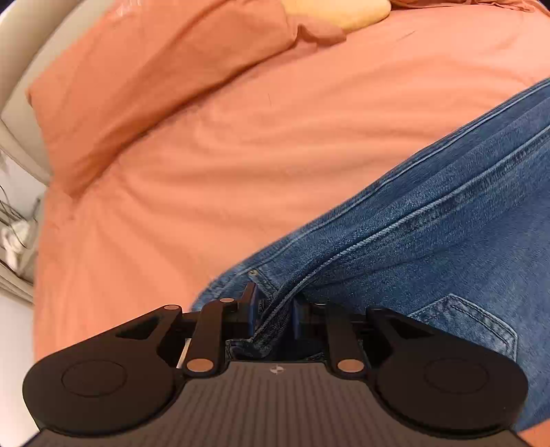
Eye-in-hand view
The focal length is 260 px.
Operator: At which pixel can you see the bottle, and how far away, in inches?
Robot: not in this picture
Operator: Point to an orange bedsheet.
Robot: (206,165)
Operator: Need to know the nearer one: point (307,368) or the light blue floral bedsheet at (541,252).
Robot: not in the image
